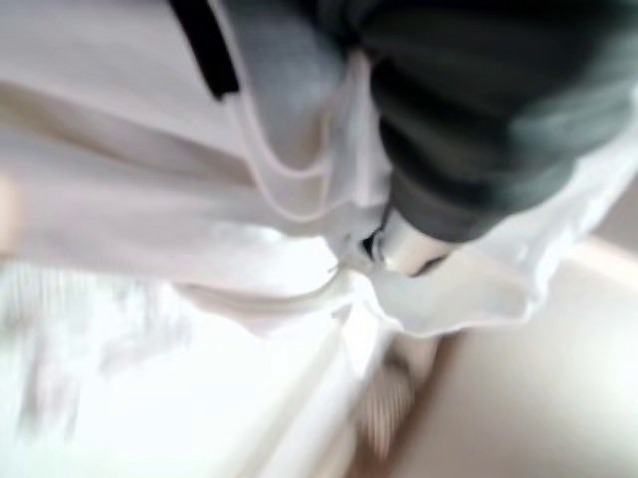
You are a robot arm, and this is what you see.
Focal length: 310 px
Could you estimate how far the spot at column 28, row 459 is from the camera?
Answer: 16 inches
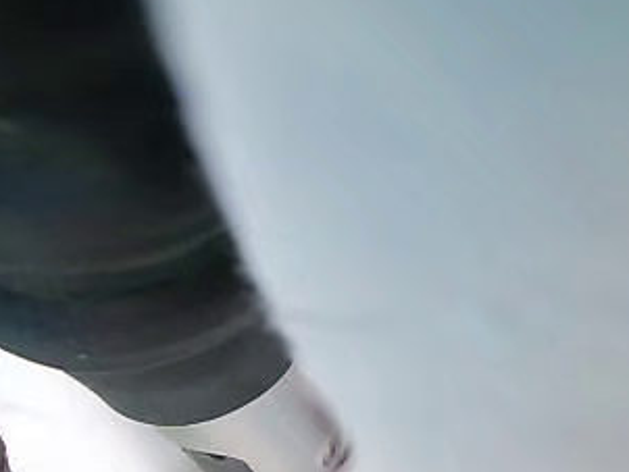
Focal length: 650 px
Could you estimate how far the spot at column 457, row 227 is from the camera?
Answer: 4 inches
